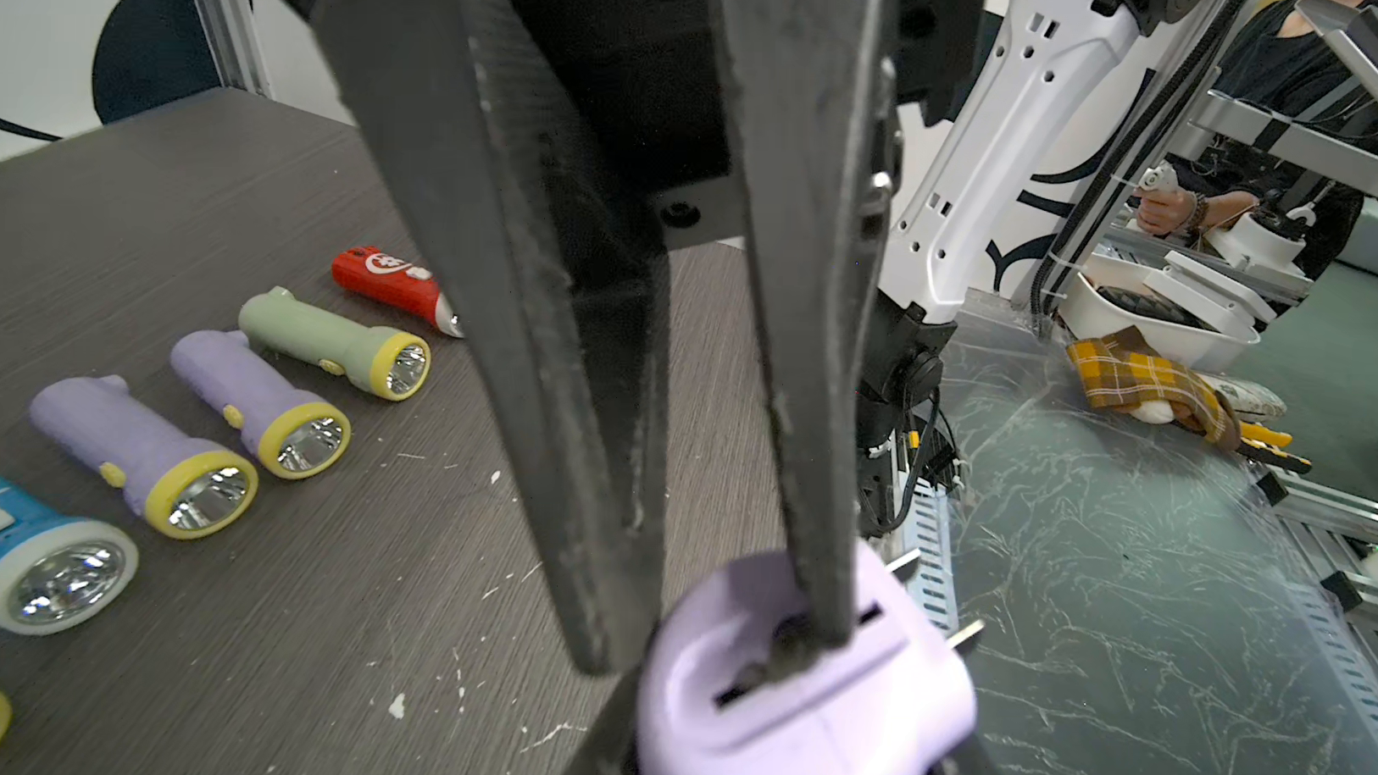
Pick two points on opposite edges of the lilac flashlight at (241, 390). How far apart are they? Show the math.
True span: about 12.4 cm
Edges: (179, 341), (332, 463)
Apparent span = sqrt((332 - 179)^2 + (463 - 341)^2) = 196 px
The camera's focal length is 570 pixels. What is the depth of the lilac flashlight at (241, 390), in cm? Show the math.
Depth = focal length * true span / apparent span = 570 * 12.4 / 196 = 36.1 cm
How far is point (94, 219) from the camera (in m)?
0.464
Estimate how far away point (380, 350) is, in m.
0.390
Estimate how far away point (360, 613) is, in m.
0.313
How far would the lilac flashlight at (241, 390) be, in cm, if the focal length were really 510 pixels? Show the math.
Depth = focal length * true span / apparent span = 510 * 12.4 / 196 = 32.3 cm
